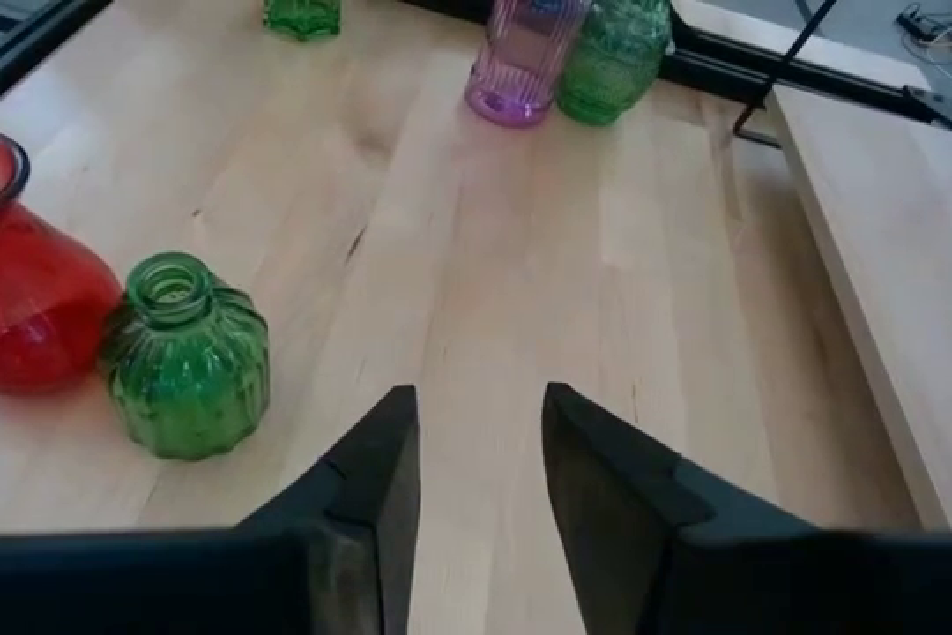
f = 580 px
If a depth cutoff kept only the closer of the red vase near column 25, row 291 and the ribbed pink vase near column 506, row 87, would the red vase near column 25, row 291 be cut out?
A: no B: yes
A
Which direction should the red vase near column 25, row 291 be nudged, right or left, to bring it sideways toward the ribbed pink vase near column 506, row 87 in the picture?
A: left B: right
B
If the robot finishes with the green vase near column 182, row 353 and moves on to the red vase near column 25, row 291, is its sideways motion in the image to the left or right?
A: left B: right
A
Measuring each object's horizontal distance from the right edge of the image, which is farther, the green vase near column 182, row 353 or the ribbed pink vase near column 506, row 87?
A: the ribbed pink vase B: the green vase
B
